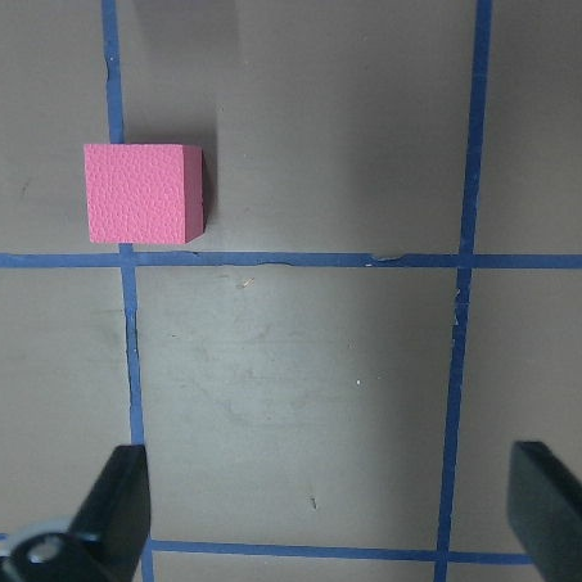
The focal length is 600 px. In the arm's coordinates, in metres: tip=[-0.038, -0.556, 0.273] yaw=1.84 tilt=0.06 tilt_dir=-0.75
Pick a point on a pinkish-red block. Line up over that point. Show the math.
Pinkish-red block: pixel (144, 193)
Spot straight below the gripper: (328, 270)
Offset right in the picture ~ -0.109 m
Offset up in the picture ~ 0.058 m
Picture right, in the arm's axes = (cos(yaw), sin(yaw)) = (cos(1.84), sin(1.84)) = (-0.266, 0.964)
Picture up, in the arm's axes = (-sin(yaw), cos(yaw)) = (-0.964, -0.266)
Move = offset right * picture right + offset up * picture up = -0.109 * (-0.266, 0.964) + 0.058 * (-0.964, -0.266) = (-0.027, -0.121) m
Goal = tip + move = (-0.038, -0.556) + (-0.027, -0.121) = (-0.065, -0.677) m
Distance to move = sqrt((-0.027)**2 + (-0.121)**2) = 0.124 m
Lined up already (within 0.02 m)? 0.124 >= 0.02, so no
